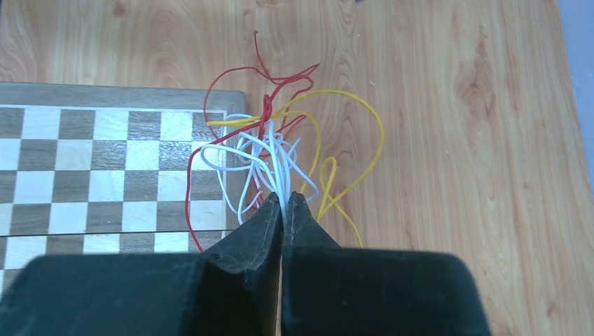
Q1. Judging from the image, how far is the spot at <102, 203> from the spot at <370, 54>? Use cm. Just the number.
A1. 33.8

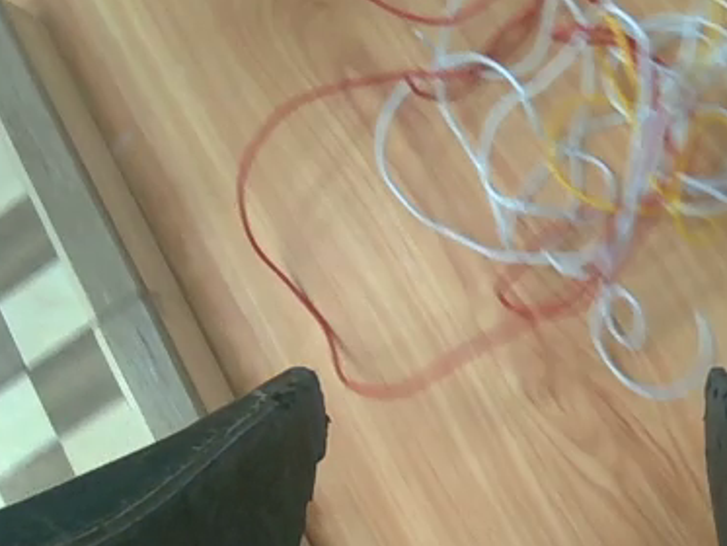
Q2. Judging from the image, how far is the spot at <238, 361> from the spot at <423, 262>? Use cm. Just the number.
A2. 8.2

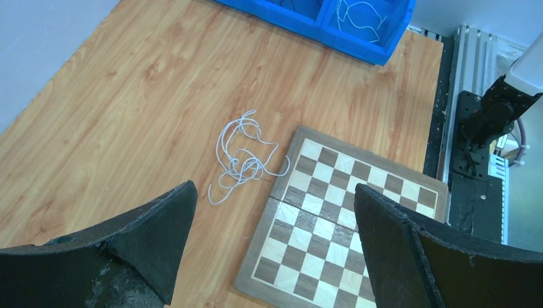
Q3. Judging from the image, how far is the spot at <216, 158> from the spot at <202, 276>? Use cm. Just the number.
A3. 18.8

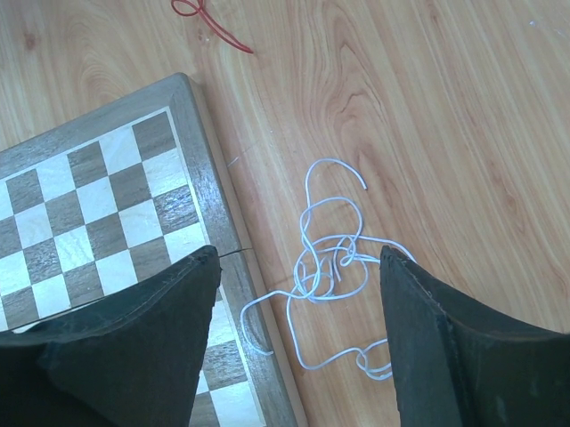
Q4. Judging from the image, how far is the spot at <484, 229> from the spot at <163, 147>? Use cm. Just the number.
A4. 24.1

